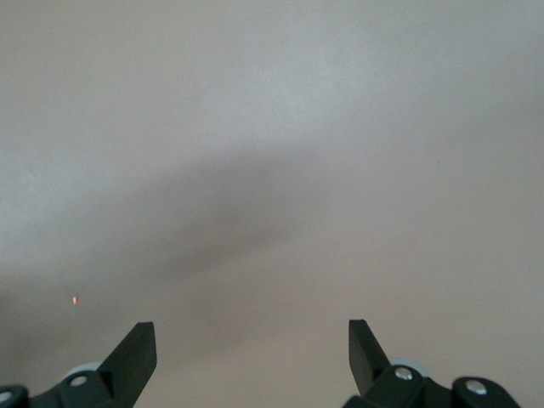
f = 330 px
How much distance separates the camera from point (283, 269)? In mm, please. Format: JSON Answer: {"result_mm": 571}
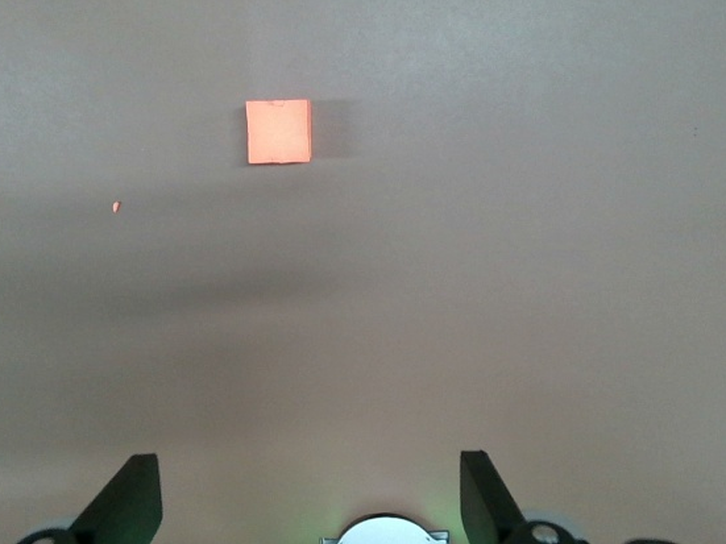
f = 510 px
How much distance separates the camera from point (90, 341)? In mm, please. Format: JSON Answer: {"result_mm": 637}
